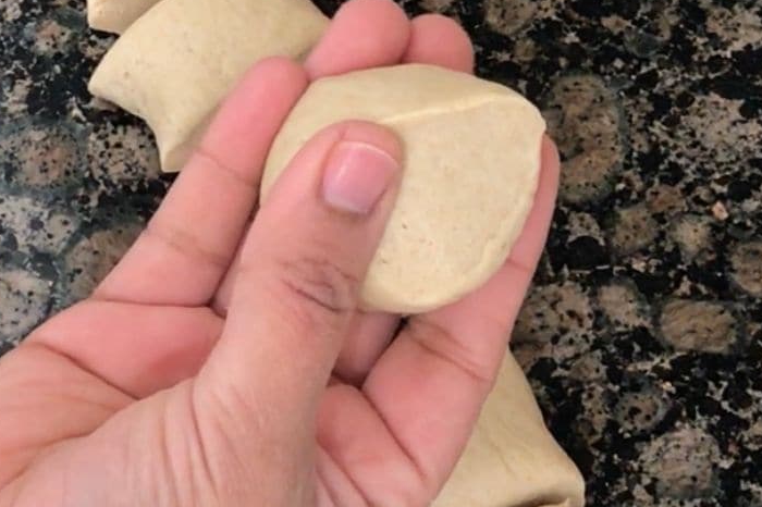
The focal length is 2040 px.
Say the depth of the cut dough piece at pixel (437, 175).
Roughly 43.1 centimetres
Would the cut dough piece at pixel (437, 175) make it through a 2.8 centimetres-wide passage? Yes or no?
No
